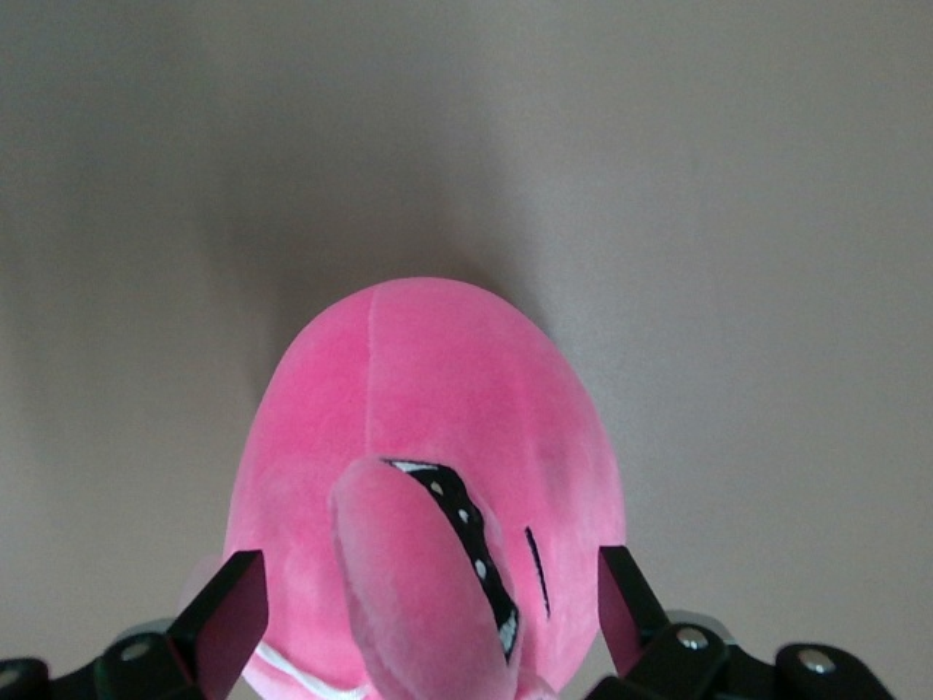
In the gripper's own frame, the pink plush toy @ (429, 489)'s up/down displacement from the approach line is 22mm up.
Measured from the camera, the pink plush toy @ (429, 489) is 159mm away.
